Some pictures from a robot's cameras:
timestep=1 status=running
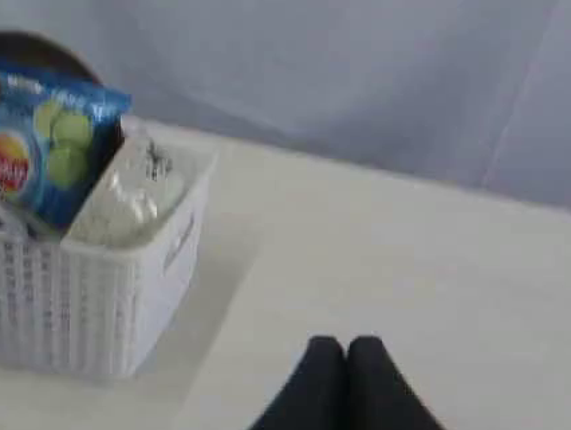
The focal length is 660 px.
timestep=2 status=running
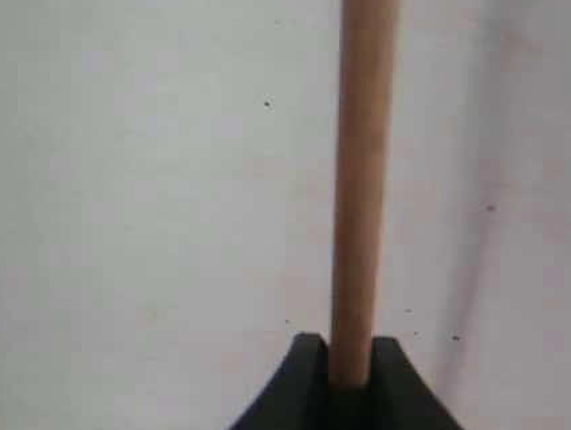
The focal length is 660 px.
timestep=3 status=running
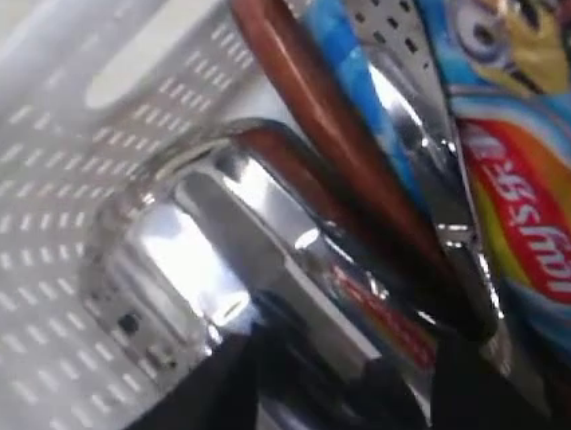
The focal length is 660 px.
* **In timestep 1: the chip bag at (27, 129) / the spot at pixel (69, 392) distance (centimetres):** 16.5
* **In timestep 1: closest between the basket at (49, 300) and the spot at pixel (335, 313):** basket at (49, 300)
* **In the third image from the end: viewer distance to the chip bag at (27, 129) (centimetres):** 42.5
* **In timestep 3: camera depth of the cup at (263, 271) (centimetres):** 12.4
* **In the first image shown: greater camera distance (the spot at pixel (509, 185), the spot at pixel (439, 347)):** spot at pixel (509, 185)
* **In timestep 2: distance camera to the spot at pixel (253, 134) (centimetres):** 23.1
